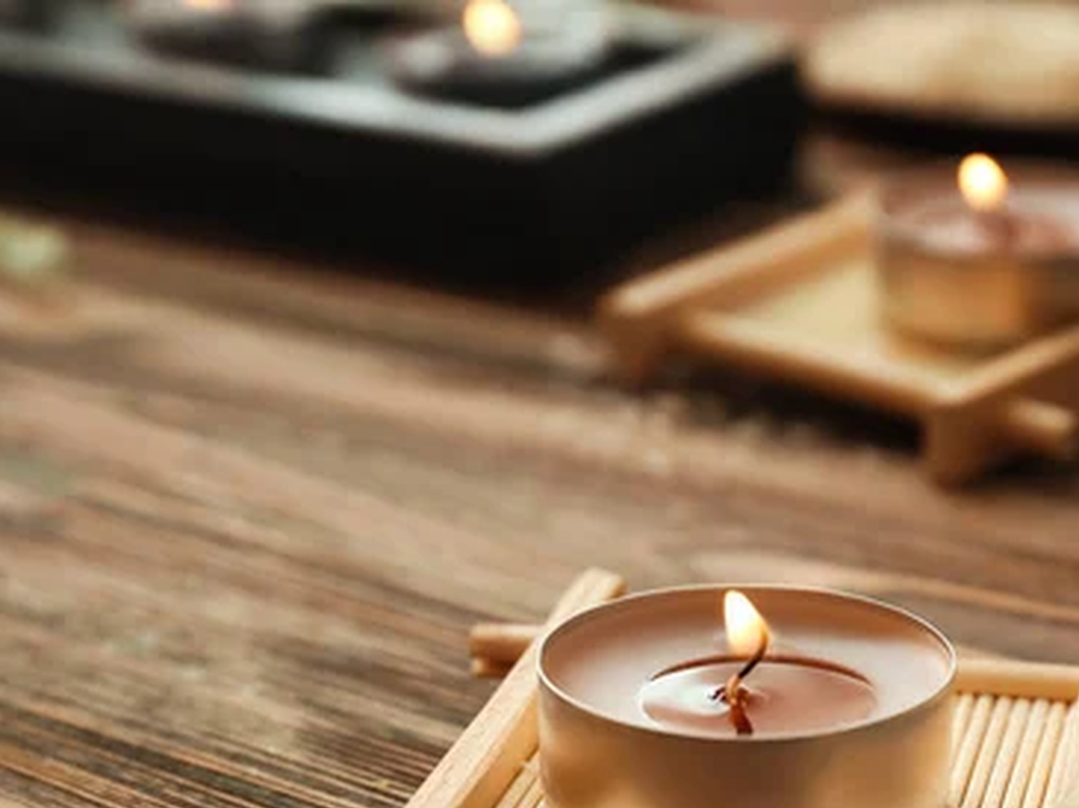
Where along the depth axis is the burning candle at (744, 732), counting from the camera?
29.8 cm.
